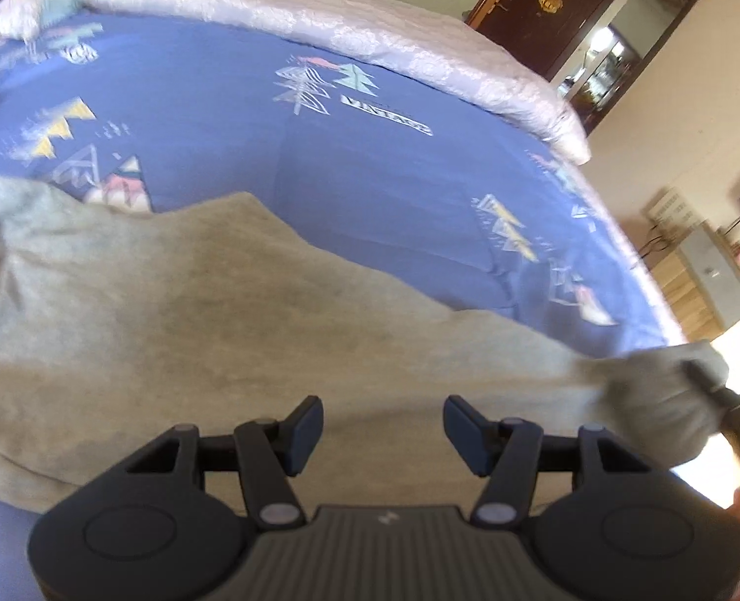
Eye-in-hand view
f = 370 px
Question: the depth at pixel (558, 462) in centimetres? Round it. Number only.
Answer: 8

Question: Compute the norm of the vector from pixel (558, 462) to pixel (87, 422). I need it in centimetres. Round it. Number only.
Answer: 21

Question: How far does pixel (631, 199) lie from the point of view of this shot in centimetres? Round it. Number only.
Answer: 159

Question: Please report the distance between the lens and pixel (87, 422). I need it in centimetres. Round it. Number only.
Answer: 14

